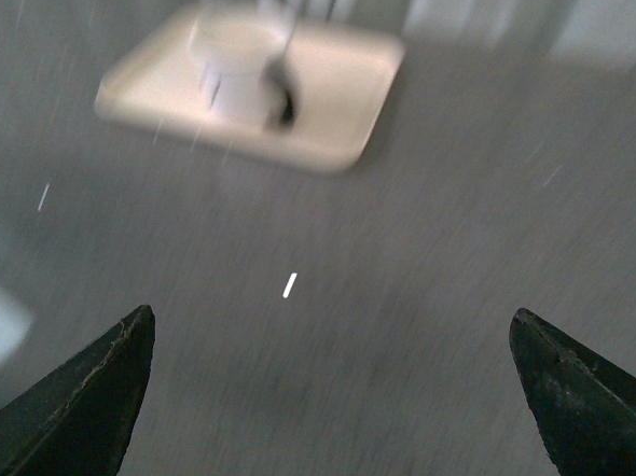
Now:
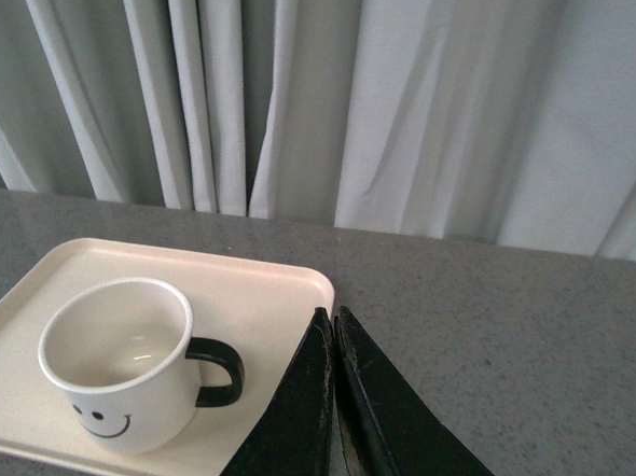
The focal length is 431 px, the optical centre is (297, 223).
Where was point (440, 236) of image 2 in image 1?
[498, 46]
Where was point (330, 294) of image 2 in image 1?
[394, 73]
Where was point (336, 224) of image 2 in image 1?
[408, 30]
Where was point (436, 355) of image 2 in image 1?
[471, 120]
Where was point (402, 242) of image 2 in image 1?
[463, 48]
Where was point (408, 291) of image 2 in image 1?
[459, 80]
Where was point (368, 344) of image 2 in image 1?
on the gripper
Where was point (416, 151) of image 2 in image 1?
out of view
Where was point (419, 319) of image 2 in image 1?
[464, 98]
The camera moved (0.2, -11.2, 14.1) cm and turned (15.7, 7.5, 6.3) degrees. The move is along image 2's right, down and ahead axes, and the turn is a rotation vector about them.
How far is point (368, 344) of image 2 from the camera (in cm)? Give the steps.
In image 1: it moves with the camera, so can't triangulate
Depth by eye ≈ 8.4 cm
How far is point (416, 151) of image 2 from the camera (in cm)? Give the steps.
In image 1: out of view, so can't triangulate
Depth by eye ≈ 44.0 cm
